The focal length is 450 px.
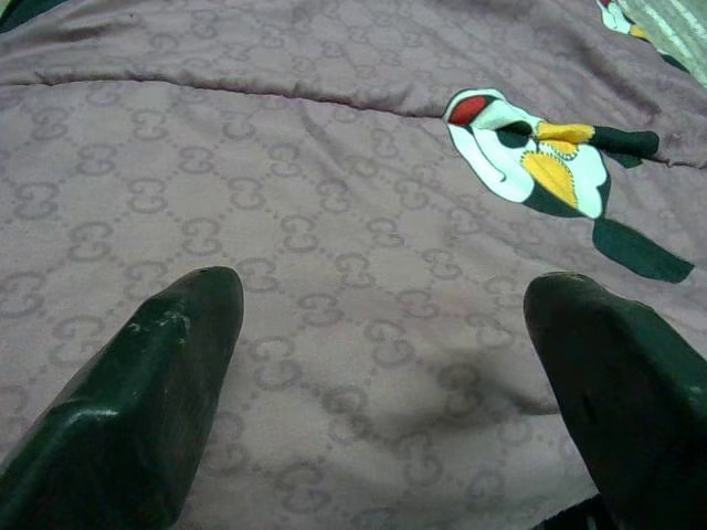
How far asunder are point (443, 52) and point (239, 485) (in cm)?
26.3

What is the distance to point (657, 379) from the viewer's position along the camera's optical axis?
6.1 cm

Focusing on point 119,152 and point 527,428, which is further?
point 119,152

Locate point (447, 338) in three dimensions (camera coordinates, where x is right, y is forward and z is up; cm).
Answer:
(2.9, 14.2, -2.4)

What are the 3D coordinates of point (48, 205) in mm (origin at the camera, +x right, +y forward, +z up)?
(-101, 146, 19)

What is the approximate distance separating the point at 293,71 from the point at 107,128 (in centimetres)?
9.2

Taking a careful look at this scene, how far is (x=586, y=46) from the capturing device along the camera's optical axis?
13.38 inches

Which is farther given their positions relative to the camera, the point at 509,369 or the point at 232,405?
the point at 509,369

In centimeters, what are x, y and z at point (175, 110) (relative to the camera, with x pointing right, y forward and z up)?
(-7.4, 18.1, 6.2)

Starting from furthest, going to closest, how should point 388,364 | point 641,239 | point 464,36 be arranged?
point 464,36 → point 641,239 → point 388,364

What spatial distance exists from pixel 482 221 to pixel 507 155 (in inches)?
2.17

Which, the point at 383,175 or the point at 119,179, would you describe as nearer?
the point at 119,179

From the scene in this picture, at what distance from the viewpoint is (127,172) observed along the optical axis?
159 millimetres

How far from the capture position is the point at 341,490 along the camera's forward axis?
11.5 cm

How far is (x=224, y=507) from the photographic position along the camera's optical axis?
10.6 cm

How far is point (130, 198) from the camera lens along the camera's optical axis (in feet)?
0.50

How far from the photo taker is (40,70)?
185mm

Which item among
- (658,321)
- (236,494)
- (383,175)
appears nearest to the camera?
(658,321)

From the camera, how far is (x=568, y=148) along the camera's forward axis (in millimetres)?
254

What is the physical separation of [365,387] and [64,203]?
0.377 feet

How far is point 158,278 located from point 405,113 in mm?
146

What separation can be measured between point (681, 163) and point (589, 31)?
6.10 inches

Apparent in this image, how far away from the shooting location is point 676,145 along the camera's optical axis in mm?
302
